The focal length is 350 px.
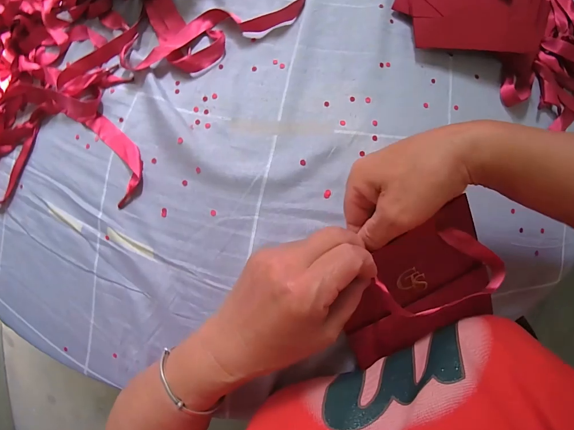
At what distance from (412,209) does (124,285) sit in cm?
27.2

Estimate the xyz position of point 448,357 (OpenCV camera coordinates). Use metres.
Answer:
(0.120, 0.108, 0.229)

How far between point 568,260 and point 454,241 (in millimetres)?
189

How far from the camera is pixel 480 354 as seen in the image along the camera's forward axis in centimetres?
21.1

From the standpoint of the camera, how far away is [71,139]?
1.107 ft

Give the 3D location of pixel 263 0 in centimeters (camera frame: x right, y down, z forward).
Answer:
(-2.8, -23.9, 34.1)

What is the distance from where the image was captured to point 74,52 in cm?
35.0

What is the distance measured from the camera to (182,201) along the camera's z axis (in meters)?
0.325

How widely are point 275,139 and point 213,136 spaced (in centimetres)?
6.0

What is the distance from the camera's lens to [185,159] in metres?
0.326

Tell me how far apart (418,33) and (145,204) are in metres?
0.330

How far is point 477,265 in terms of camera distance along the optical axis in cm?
28.3

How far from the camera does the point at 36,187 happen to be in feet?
1.092

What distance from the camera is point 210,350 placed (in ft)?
0.725

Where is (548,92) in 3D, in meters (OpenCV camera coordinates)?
(0.303, -0.139, 0.306)

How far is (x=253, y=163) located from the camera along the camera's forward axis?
1.056 feet
